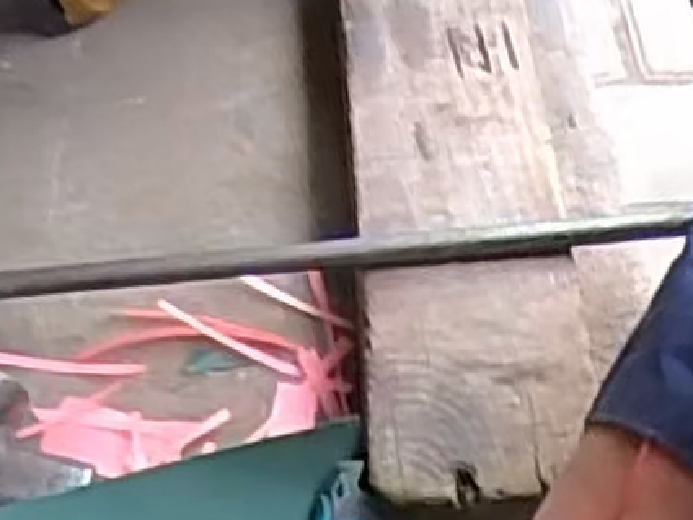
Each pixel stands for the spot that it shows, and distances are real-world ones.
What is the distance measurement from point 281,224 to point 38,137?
5.81 inches

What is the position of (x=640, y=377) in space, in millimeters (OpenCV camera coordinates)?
(81, 32, 358)

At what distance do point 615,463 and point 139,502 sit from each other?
0.245 metres

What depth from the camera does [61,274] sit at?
561 millimetres

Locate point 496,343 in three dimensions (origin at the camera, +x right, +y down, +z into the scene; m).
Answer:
(0.064, 0.036, 0.556)

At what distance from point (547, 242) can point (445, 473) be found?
0.121 metres

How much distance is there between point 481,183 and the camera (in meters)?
0.606

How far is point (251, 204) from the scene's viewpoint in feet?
2.236

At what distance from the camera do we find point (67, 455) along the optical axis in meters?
0.580

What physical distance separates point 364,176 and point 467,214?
55mm

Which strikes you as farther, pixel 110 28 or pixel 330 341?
pixel 110 28

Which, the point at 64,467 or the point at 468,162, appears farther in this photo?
the point at 468,162

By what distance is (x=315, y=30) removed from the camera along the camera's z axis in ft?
2.501

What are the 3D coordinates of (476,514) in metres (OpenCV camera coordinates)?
(0.052, 0.102, 0.519)

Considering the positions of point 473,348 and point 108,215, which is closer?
point 473,348

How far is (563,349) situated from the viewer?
55.6 cm

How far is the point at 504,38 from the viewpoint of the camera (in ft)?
2.205

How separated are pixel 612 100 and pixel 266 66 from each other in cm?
35.2

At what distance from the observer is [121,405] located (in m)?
0.601

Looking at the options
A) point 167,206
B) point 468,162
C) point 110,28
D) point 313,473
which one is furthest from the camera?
point 110,28

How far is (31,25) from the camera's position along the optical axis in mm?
752

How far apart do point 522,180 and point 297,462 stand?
0.576 feet

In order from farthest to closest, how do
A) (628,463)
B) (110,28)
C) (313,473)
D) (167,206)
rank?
(110,28) > (167,206) > (313,473) > (628,463)
